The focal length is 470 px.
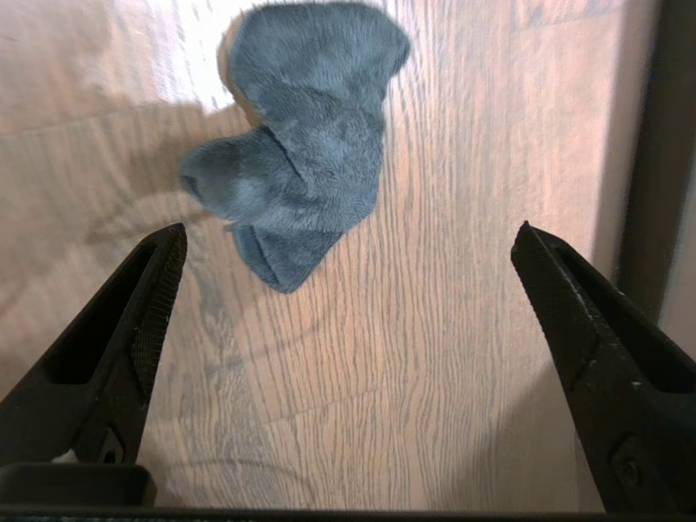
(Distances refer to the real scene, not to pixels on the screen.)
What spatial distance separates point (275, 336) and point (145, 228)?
140 mm

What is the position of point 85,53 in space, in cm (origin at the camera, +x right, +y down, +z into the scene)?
(-15.9, -12.6, 26.9)

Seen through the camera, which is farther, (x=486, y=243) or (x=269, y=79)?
(x=486, y=243)

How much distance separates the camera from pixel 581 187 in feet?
1.47

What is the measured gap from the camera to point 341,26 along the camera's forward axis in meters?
0.29

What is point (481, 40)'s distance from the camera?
0.36m

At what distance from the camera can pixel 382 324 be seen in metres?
0.43

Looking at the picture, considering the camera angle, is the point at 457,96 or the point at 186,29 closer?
the point at 186,29

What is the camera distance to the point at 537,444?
0.59 metres

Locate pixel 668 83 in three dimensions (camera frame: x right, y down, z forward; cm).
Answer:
(25.9, -14.4, 39.3)

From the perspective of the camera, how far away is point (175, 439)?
1.333 feet

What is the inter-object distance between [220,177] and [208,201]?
18 millimetres

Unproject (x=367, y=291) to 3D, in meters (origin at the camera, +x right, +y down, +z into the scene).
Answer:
(0.016, 0.026, 0.408)

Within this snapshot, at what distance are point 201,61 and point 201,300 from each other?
0.17 meters

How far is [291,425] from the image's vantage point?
1.450 feet

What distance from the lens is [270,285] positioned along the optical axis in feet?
1.18

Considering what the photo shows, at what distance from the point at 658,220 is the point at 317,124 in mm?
336

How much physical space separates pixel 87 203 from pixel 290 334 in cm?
18.9

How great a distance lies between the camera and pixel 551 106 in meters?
0.40

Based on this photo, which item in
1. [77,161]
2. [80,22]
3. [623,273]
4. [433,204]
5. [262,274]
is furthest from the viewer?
[623,273]

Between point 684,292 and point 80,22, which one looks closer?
point 80,22

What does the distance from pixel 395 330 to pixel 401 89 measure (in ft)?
0.69

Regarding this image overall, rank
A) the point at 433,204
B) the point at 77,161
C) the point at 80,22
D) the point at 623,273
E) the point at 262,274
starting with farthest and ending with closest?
the point at 623,273, the point at 433,204, the point at 262,274, the point at 77,161, the point at 80,22
